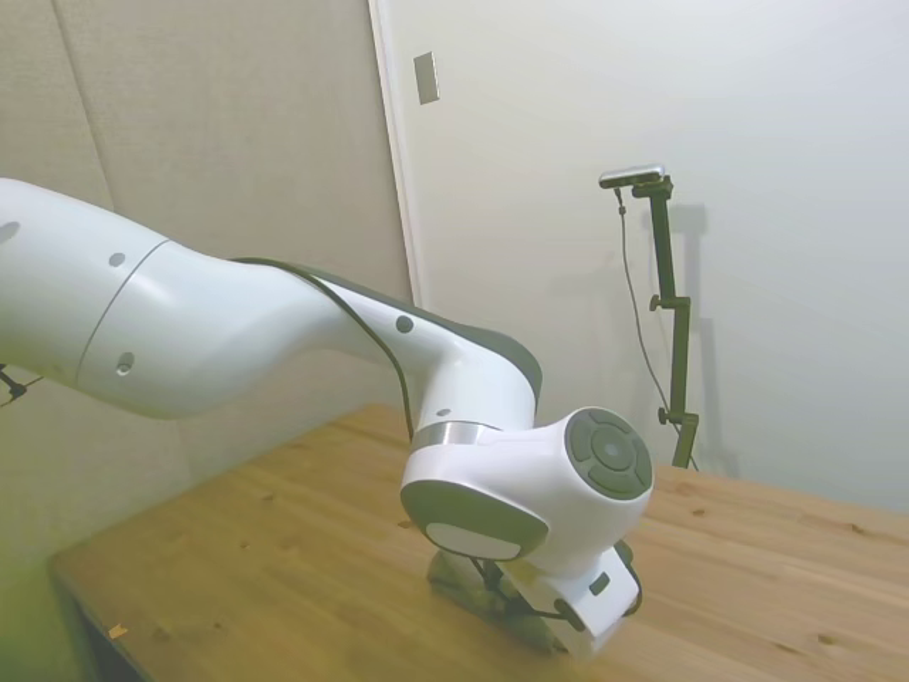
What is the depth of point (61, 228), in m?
0.31
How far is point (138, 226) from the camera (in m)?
0.34
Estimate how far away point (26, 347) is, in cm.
30.5
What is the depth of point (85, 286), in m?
0.30
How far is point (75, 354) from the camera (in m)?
0.31
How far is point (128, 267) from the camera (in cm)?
31.3
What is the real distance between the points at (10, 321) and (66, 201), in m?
0.08
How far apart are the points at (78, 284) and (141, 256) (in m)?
0.04
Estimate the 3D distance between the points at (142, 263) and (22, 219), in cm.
6.1
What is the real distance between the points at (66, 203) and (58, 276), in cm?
5.2
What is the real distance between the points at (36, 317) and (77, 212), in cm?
6.5
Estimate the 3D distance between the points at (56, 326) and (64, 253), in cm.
3.9
